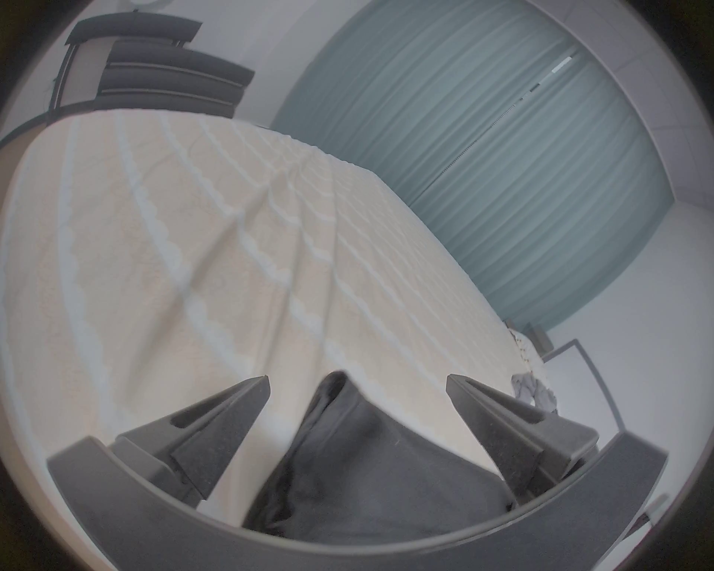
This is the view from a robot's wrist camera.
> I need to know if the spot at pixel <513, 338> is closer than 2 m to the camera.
yep
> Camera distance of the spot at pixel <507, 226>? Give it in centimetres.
118.5 cm
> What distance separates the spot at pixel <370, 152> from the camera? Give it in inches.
53.6 in
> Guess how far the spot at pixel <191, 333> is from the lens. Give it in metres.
0.097 m
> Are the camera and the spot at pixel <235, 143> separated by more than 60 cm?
nope
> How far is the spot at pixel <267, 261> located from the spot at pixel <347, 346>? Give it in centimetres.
11.2 cm
